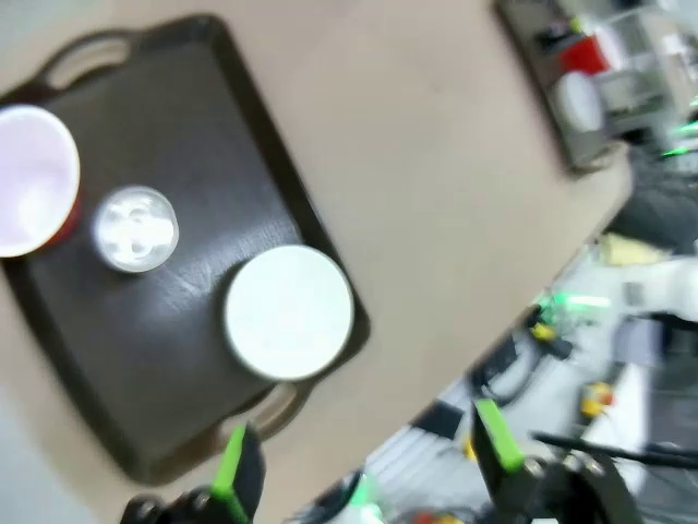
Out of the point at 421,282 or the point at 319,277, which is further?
the point at 421,282

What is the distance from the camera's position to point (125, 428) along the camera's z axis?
305mm

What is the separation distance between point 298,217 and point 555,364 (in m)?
0.799

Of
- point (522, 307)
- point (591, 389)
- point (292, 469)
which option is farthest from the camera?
point (591, 389)

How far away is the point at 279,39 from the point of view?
363mm

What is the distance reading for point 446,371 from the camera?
475 millimetres

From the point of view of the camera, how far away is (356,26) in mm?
399

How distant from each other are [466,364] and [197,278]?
34.7 centimetres

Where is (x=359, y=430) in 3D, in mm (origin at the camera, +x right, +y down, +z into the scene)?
(21, 181, 424)

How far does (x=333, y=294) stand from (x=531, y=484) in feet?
0.883

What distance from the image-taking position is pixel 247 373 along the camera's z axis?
1.204 feet

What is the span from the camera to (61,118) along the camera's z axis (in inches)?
10.81

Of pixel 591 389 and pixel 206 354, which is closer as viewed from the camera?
pixel 206 354

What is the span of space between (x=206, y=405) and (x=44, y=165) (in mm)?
254

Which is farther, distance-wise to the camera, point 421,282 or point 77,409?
point 421,282

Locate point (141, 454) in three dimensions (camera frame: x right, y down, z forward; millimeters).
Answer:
(-186, 172, 310)

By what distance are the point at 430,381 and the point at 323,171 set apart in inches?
10.92

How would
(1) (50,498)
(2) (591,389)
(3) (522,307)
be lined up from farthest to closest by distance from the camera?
(2) (591,389), (3) (522,307), (1) (50,498)

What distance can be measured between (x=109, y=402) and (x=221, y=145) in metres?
0.259

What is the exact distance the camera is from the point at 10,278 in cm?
25.3

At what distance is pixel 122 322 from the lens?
309mm

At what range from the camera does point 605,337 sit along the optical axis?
96.8 centimetres

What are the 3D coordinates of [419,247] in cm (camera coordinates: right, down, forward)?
(9.1, -2.7, 45.1)
